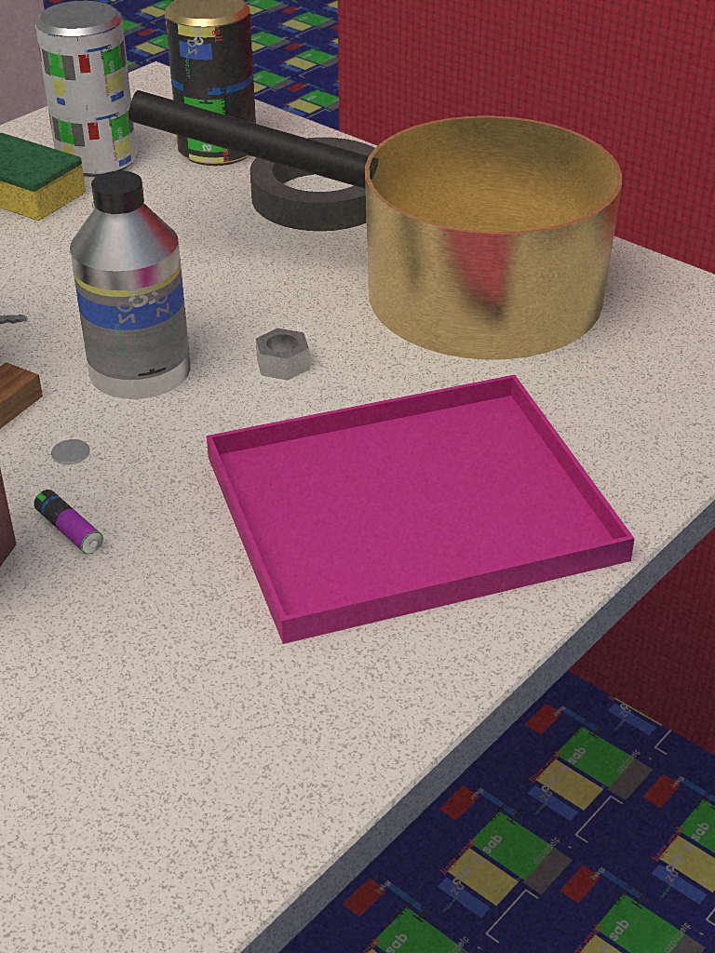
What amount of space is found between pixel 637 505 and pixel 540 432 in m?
0.080

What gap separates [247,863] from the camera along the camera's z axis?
24.43 inches

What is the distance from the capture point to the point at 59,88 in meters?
1.086

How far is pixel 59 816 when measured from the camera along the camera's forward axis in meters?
0.641

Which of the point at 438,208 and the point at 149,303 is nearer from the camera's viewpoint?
the point at 149,303

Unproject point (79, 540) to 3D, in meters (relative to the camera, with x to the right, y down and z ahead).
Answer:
(-0.153, 0.035, 0.772)

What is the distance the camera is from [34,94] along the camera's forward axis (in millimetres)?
1444

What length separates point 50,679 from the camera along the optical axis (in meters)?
0.706

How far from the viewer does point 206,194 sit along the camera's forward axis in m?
1.108

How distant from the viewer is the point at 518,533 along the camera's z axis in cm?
78.6

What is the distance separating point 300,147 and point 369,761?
457mm

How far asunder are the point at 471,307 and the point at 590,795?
0.889 metres

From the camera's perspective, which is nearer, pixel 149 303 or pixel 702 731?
pixel 149 303

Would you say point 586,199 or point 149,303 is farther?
point 586,199

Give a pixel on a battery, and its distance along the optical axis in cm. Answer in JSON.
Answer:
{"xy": [68, 521], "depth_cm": 78.0}

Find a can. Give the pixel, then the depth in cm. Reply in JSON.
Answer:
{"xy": [87, 84], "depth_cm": 107.9}

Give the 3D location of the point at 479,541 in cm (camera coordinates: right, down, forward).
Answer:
(6.8, 3.6, 78.2)

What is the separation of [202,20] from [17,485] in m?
0.435

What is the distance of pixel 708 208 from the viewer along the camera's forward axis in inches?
51.38
